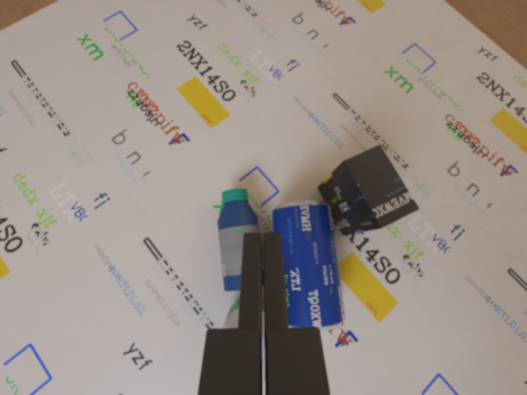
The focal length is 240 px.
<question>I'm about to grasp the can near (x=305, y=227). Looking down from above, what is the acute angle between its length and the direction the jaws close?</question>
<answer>87°.</answer>
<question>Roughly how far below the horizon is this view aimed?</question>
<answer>77°.</answer>
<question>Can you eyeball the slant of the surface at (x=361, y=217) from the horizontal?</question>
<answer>90°.</answer>
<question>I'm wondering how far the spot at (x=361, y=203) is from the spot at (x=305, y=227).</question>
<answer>5.7 centimeters.</answer>
